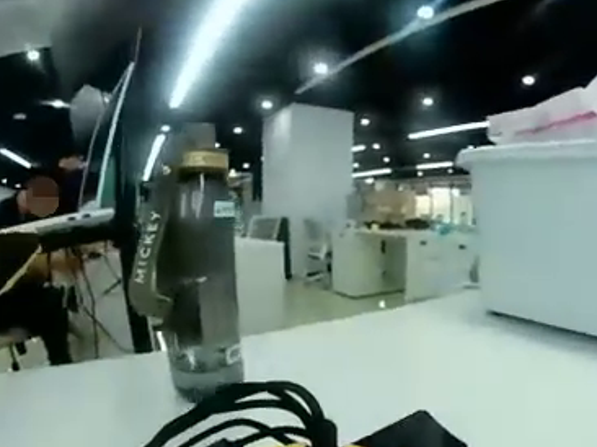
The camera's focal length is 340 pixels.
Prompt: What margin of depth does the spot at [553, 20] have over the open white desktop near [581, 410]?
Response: 2.05 m

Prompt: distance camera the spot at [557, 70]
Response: 3.00 m

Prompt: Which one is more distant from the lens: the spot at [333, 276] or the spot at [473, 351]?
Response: The spot at [333, 276]

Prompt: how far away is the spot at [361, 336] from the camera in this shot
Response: 0.45 m

